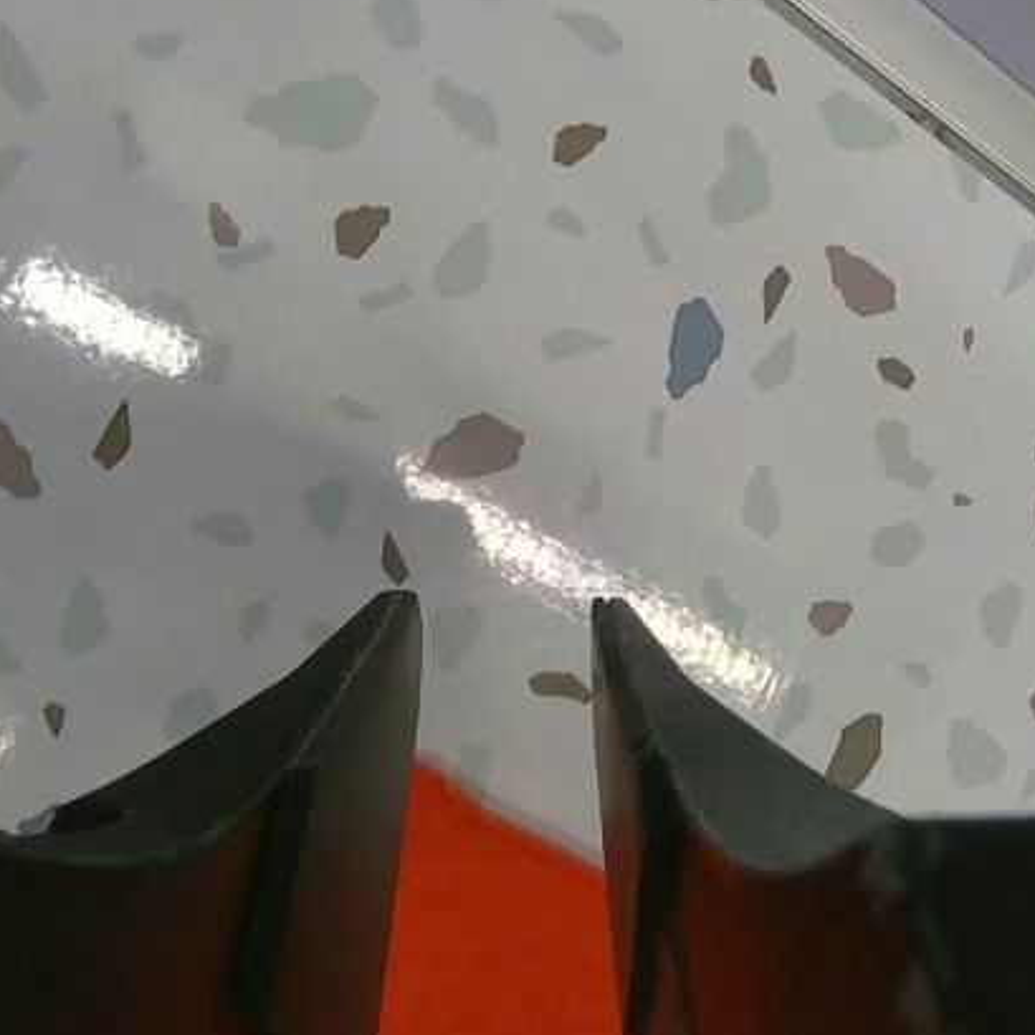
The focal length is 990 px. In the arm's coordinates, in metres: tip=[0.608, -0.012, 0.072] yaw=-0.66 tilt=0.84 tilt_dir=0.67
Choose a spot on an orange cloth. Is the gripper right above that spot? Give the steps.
Orange cloth: pixel (499, 952)
Going straight down, the gripper lands at: (443, 565)
Offset right in the picture ≈ 0.012 m
Offset up in the picture ≈ -0.083 m
Picture right, in the arm's axes = (cos(yaw), sin(yaw)) = (cos(-0.66), sin(-0.66)) = (0.790, -0.613)
Picture up, in the arm's axes = (-sin(yaw), cos(yaw)) = (0.613, 0.790)
Move = offset right · picture right + offset up · picture up = 0.012 · (0.790, -0.613) + (-0.083) · (0.613, 0.790) = (-0.041, -0.073) m
Goal = tip + move = (0.608, -0.012) + (-0.041, -0.073) = (0.567, -0.085) m
Distance to move = √((-0.041)² + (-0.073)²) = 0.084 m
Lined up (within 0.02 m)? 0.084 ≥ 0.02, so no
